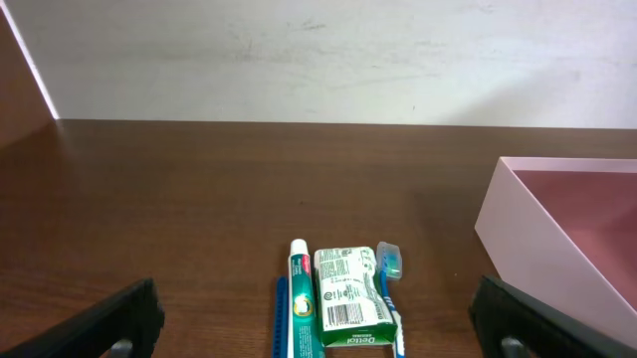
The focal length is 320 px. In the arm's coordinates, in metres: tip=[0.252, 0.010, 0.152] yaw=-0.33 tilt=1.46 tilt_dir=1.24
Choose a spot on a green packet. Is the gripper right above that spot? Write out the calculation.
Green packet: at (356, 323)
Where the gripper would land: below the image
Error right in the image ≈ 0.029 m
Error up in the image ≈ 0.080 m
Image right, in the arm's axes = (cos(yaw), sin(yaw)) = (cos(-0.33), sin(-0.33)) = (0.946, -0.324)
Image up, in the arm's axes = (-sin(yaw), cos(yaw)) = (0.324, 0.946)
Move = error right × image right + error up × image up = 0.029 × (0.946, -0.324) + 0.080 × (0.324, 0.946) = (0.053, 0.066) m
Target = tip + move = (0.252, 0.010) + (0.053, 0.066) = (0.305, 0.076) m
Distance to move = √(0.053² + 0.066²) = 0.085 m
Lined up (within 0.02 m)? 0.085 ≥ 0.02, so no
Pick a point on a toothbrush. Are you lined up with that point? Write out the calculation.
Toothbrush: at (388, 252)
Where the gripper would land: below the image
Error right in the image ≈ 0.070 m
Error up in the image ≈ 0.171 m
Image right, in the arm's axes = (cos(yaw), sin(yaw)) = (cos(-0.33), sin(-0.33)) = (0.946, -0.324)
Image up, in the arm's axes = (-sin(yaw), cos(yaw)) = (0.324, 0.946)
Move = error right × image right + error up × image up = 0.070 × (0.946, -0.324) + 0.171 × (0.324, 0.946) = (0.122, 0.139) m
Target = tip + move = (0.252, 0.010) + (0.122, 0.139) = (0.374, 0.149) m
Distance to move = √(0.122² + 0.139²) = 0.185 m
Lined up (within 0.02 m)? 0.185 ≥ 0.02, so no
